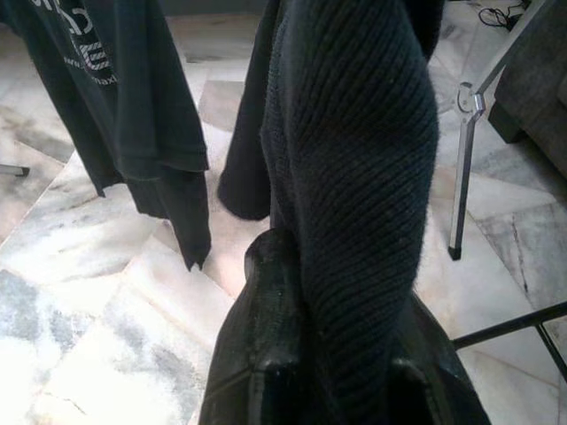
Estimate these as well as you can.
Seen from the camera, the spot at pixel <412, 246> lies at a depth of 0.057 m.
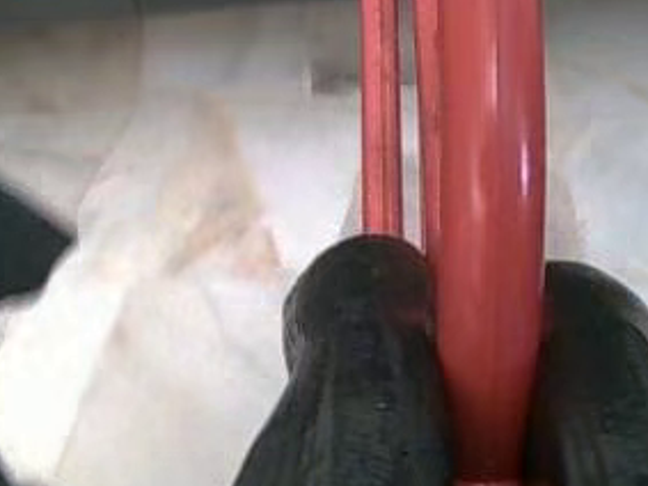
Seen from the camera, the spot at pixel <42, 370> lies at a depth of 0.940 m.
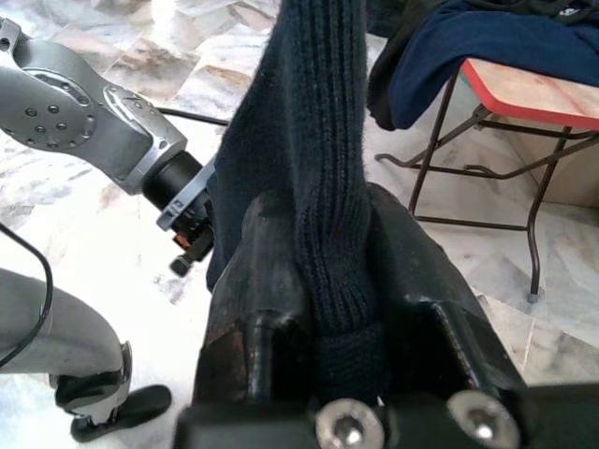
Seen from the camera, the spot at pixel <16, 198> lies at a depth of 0.960 m.
